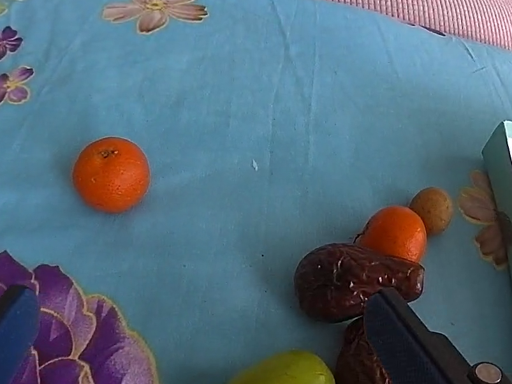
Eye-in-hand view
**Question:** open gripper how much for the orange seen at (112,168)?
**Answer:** around 3.8 cm

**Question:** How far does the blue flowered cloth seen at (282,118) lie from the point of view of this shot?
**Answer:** around 23.8 cm

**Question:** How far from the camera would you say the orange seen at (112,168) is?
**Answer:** around 18.5 cm

